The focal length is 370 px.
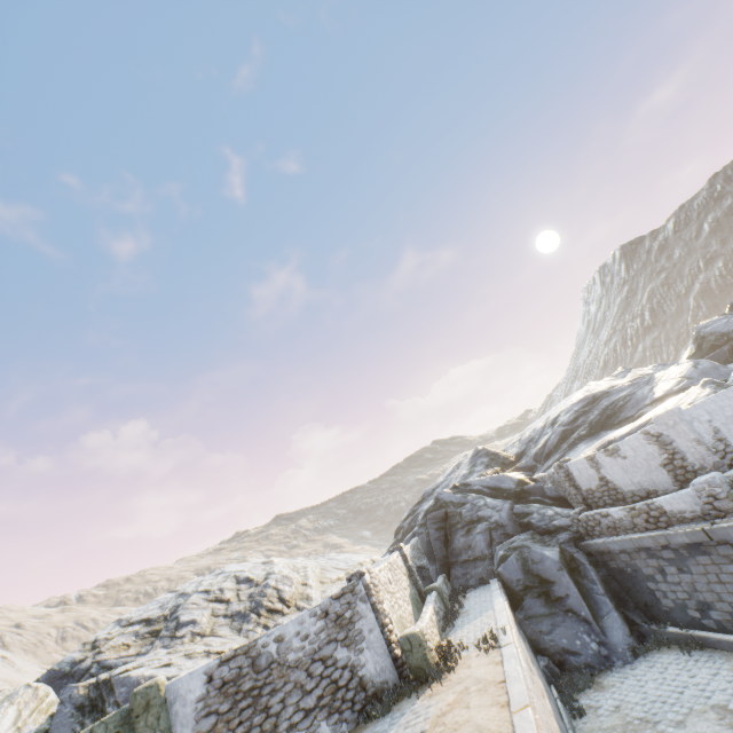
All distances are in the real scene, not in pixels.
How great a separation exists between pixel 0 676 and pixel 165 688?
64.9m

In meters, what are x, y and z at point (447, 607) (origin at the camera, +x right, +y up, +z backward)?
(3.37, -10.07, -15.30)

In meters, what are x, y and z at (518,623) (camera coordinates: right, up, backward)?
(5.90, -9.99, -14.24)

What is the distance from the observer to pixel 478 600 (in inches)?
599

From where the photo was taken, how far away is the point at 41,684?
39.9 ft

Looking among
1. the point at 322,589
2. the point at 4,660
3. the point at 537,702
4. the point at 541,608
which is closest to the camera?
the point at 537,702

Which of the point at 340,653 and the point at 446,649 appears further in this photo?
the point at 446,649

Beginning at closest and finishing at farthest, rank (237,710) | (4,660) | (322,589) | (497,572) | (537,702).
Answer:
1. (537,702)
2. (237,710)
3. (497,572)
4. (322,589)
5. (4,660)

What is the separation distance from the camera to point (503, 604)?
12703mm

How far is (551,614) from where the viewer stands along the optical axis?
47.5 feet

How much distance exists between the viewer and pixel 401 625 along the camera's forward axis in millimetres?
12398

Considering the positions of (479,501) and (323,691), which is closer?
(323,691)

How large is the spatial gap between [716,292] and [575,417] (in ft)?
263

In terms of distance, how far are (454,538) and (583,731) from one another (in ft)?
30.6

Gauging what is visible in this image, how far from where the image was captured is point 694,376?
2242 centimetres

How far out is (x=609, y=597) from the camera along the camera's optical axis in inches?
558

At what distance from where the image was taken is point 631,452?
44.9 ft

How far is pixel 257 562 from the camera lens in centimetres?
2403

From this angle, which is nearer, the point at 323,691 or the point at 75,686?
the point at 323,691

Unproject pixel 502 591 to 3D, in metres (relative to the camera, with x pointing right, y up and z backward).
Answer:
(5.48, -9.08, -14.79)

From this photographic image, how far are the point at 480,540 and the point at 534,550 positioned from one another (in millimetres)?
2722

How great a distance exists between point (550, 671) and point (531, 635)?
49.8 inches

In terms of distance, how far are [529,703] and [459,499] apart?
45.7 feet
